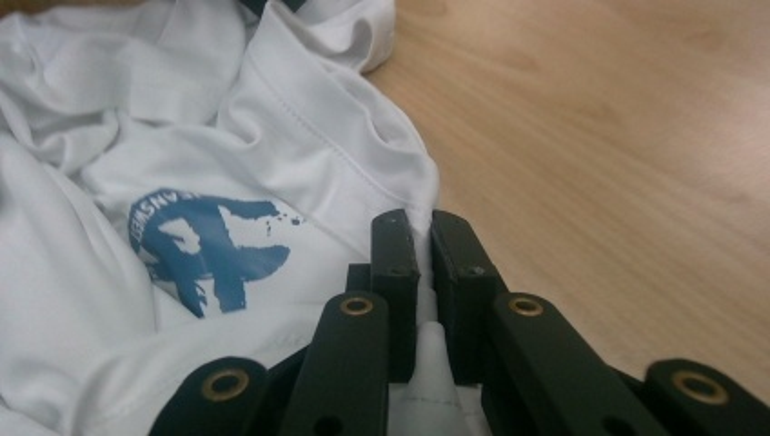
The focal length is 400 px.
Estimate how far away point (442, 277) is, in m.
0.08
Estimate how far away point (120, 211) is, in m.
0.11
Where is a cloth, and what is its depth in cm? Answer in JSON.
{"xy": [209, 155], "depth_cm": 11.4}
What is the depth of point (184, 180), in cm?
11.0
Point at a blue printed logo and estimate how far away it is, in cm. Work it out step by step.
Pixel: (198, 235)
Opposite edges: (202, 315), (217, 198)
Apparent size = √((217 - 202)² + (315 - 198)²) = 118 px
Physical size ≈ 3.1 cm
Distance = focal length · physical size / apparent size = 400 · 3.1 / 118 = 10.5 cm
